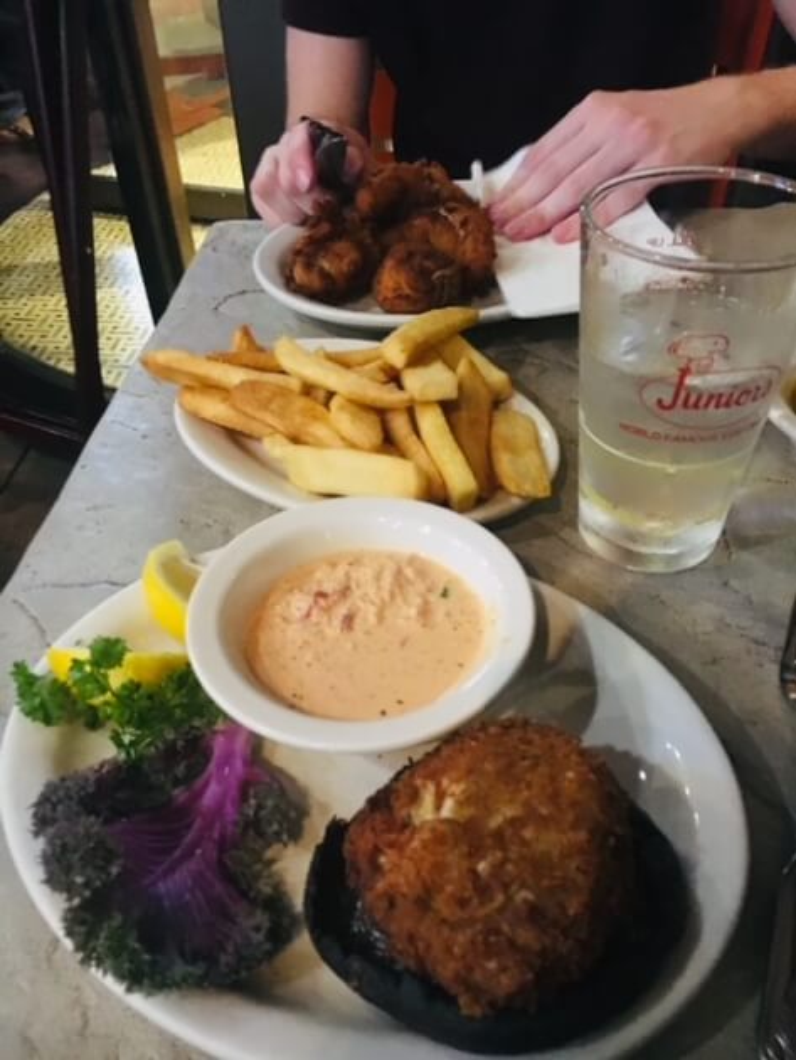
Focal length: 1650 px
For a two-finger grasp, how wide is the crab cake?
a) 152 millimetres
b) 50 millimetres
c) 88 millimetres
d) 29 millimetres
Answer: c
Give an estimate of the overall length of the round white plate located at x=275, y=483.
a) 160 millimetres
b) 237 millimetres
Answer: a
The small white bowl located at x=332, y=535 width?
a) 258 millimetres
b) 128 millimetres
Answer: b
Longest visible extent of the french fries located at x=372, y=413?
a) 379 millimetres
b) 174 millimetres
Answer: b
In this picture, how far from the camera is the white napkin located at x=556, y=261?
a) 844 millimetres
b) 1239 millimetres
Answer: a
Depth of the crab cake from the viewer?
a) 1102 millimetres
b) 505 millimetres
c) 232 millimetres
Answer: b
